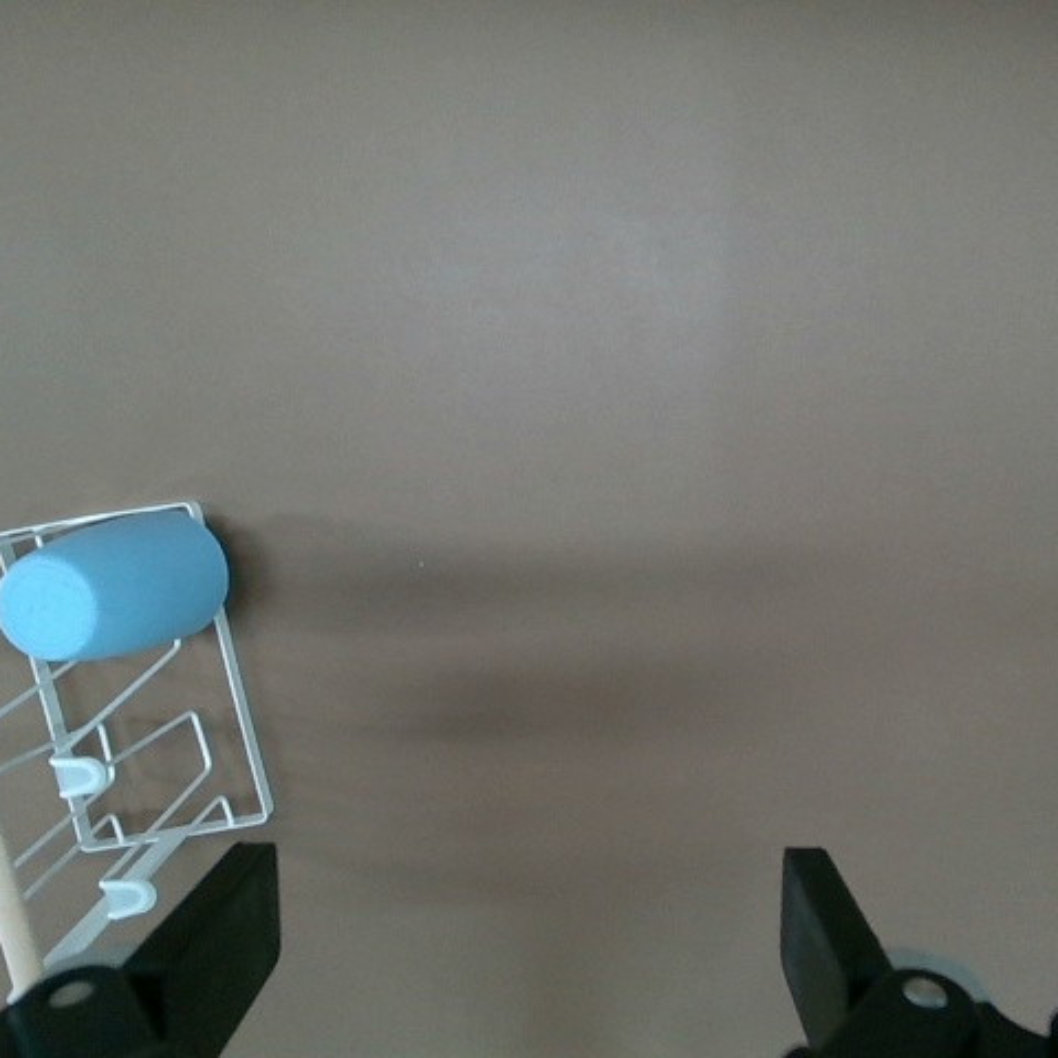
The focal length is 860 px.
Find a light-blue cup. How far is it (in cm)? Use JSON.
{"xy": [133, 583], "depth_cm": 43.8}
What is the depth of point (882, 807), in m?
0.60
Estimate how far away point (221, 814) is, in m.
0.59
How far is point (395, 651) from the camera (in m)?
0.58
